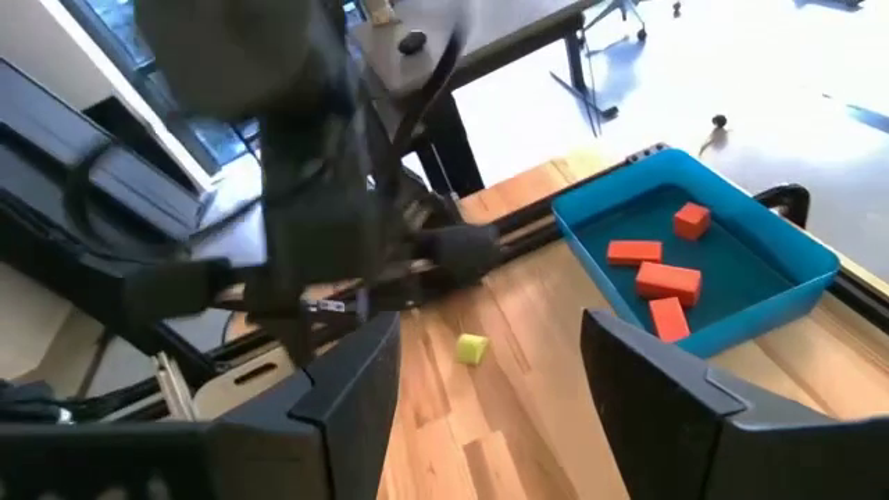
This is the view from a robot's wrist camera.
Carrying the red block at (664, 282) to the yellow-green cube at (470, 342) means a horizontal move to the left in the frame.
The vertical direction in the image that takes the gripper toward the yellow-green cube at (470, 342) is down.
